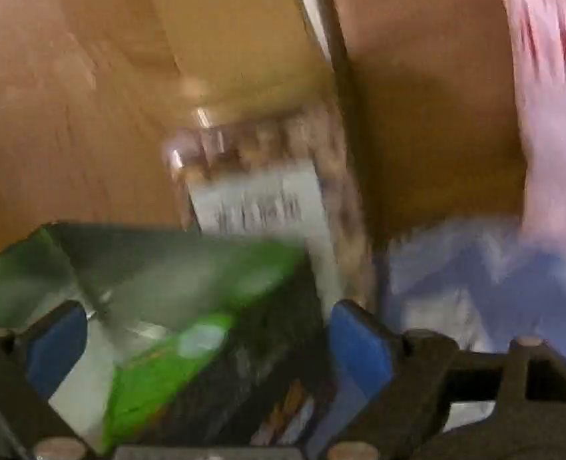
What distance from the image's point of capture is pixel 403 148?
0.301m

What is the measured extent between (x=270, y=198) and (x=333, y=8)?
0.119 meters

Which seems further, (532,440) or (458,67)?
(458,67)

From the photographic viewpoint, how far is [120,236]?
234mm

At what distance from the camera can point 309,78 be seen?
271 mm

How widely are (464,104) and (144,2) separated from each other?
206mm

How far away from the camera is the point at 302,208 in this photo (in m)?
0.248

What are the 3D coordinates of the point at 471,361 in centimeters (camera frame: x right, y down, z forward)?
(3.6, 2.5, 8.7)

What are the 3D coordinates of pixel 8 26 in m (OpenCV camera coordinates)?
(-0.188, -0.141, 0.284)

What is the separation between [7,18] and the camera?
28.0 centimetres

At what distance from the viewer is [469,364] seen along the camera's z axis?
0.283 ft

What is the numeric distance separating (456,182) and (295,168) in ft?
0.400

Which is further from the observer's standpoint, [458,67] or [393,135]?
[393,135]

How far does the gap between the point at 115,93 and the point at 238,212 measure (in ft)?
0.482

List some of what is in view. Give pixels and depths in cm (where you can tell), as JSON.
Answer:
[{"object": "green box", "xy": [166, 317]}, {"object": "nut jar", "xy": [260, 177], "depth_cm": 23.3}]

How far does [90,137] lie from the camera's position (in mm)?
333

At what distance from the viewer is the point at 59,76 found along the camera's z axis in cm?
30.6

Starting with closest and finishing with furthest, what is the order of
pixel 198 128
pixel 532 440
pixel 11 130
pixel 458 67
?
pixel 532 440, pixel 198 128, pixel 458 67, pixel 11 130
